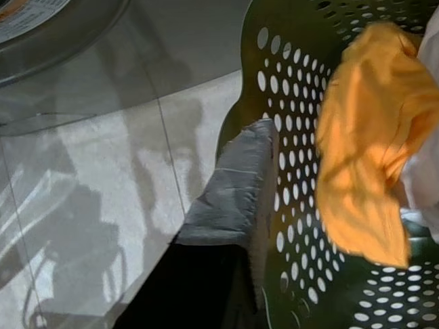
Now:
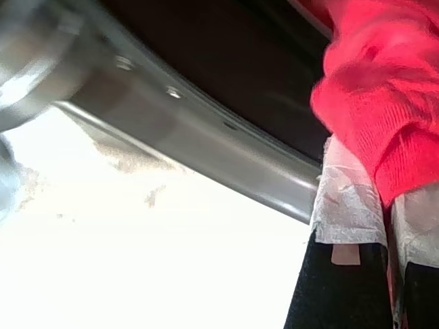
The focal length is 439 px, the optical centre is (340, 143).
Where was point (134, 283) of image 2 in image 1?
[116, 195]
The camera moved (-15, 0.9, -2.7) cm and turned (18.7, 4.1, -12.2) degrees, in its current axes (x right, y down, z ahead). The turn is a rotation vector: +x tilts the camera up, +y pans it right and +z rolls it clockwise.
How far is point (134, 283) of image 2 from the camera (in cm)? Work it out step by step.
In image 1: (116, 195)
Lens distortion: small
Without the rotation = (116, 195) rotated by (-18.7, -4.1, 12.2) degrees = (31, 295)
Disparity in x = 31 - 134 = -103 px
Pixels from centre = 31 - 340 = -309 px
Depth = (focal length · move right - pixels from centre · move ahead) / disparity = (439 · (-15) - (-309) · (-2.7)) / (-103) = (-6585 - 834.3) / (-103) = -7419.3 / (-103) = 72.0 cm
